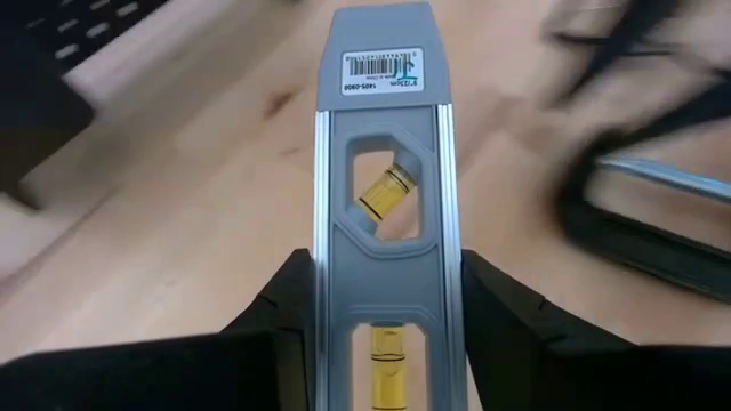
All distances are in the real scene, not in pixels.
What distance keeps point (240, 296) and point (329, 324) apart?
0.474 feet

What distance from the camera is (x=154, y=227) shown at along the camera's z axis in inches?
9.32

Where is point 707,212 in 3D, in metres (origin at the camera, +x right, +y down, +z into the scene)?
(0.218, 0.002, 0.235)

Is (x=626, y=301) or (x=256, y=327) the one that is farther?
(x=626, y=301)

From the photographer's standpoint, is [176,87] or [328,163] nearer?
[328,163]

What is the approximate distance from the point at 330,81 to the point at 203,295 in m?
0.17

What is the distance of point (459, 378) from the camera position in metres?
0.09

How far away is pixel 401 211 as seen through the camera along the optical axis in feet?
0.78

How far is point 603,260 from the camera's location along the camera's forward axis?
22.5 cm

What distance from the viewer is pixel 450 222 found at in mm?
96

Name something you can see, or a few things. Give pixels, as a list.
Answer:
- long silver-grey aluminium level (384,217)

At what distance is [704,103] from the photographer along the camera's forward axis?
0.432ft

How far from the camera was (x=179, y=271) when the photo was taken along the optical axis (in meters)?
0.23

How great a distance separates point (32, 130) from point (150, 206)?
2.82 inches

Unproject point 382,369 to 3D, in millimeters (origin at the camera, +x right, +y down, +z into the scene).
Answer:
(4, 45, 105)

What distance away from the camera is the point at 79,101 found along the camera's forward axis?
0.20 metres

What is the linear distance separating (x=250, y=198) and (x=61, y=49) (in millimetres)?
162

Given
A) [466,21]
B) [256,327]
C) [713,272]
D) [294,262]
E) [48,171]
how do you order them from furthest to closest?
[466,21]
[48,171]
[713,272]
[294,262]
[256,327]
